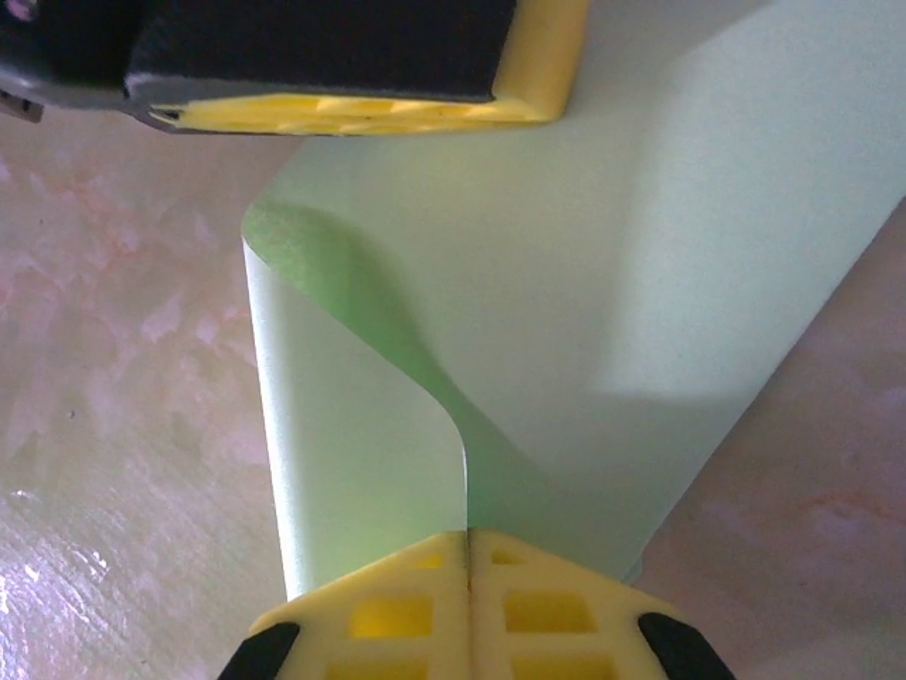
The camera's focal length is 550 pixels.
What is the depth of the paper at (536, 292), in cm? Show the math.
True size: about 10.8 cm
Edges: (253, 307), (842, 277)
Size in the image = sqrt((842 - 253)^2 + (307 - 277)^2) = 590 px
Distance = focal length * true size / size in the image = 550 * 10.8 / 590 = 10.1 cm
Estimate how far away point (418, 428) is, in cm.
10.3
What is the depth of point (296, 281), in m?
0.115
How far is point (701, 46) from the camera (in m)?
0.088
